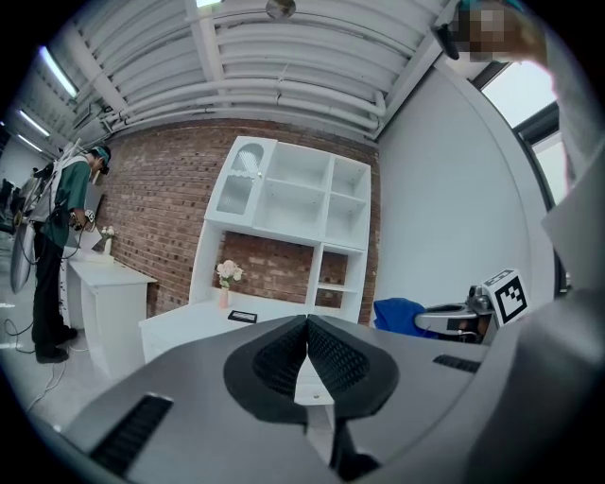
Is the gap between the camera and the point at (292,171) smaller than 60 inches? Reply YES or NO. YES.
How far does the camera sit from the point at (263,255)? 106.4 centimetres.
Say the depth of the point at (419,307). 20.5 centimetres.
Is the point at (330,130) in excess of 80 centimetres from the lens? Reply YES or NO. YES.
